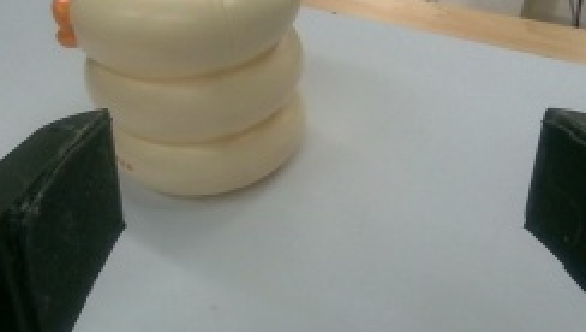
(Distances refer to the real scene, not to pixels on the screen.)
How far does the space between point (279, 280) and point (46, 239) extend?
0.145 metres

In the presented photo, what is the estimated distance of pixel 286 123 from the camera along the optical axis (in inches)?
9.86

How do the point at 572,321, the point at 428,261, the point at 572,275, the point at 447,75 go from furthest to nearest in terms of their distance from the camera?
the point at 447,75
the point at 428,261
the point at 572,321
the point at 572,275

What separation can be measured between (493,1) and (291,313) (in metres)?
2.187

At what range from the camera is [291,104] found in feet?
0.837

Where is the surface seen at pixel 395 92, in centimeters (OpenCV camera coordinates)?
(6.2, -4.5, 31.7)

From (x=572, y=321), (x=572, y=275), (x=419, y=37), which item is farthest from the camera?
(x=419, y=37)

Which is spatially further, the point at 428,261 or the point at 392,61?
the point at 392,61

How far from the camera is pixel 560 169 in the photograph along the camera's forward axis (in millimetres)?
93

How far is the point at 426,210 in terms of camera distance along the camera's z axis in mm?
239

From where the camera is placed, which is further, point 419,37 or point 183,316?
point 419,37

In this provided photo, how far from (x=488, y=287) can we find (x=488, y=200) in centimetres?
5.1

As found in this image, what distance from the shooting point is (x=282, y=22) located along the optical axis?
0.215 metres

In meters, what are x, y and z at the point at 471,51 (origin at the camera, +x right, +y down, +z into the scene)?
(0.122, -0.078, 0.354)

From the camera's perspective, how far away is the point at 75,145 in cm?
8.6

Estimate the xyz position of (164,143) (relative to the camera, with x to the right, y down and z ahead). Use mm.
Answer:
(-57, -10, 232)

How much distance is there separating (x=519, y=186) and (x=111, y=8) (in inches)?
7.78

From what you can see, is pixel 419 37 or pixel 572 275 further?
pixel 419 37

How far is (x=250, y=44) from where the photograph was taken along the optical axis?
207 millimetres

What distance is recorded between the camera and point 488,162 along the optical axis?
263 millimetres

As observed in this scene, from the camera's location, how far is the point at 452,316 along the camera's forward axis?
0.196 meters

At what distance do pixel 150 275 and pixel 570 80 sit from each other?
0.891 ft

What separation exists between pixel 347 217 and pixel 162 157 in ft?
0.288
